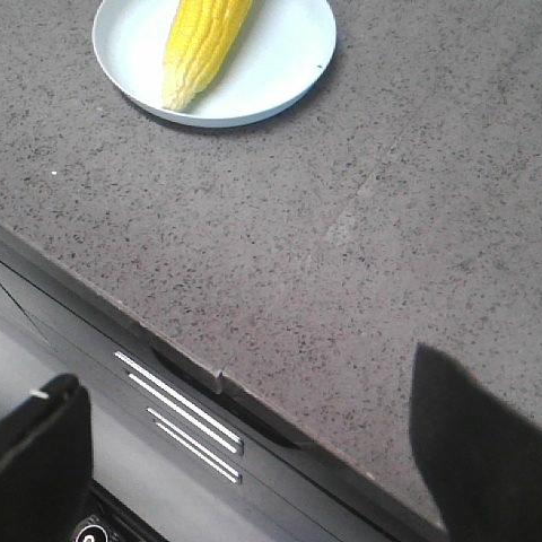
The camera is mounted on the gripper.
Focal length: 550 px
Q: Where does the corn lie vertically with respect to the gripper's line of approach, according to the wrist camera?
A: 8.6 centimetres up
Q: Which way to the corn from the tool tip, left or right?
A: Left
